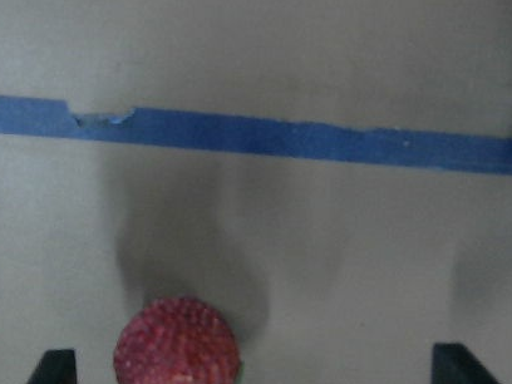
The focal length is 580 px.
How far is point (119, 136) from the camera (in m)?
0.144
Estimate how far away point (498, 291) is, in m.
0.159
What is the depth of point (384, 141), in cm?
14.3
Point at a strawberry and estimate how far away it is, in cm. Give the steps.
Position in the image: (175, 360)
Endpoints: (114, 361), (239, 361)
Size in pixels = 239 - 114 = 125 px
True size ≈ 3.1 cm
Distance from the camera = focal length × true size / size in pixels = 580 × 3.1 / 125 = 14.4 cm
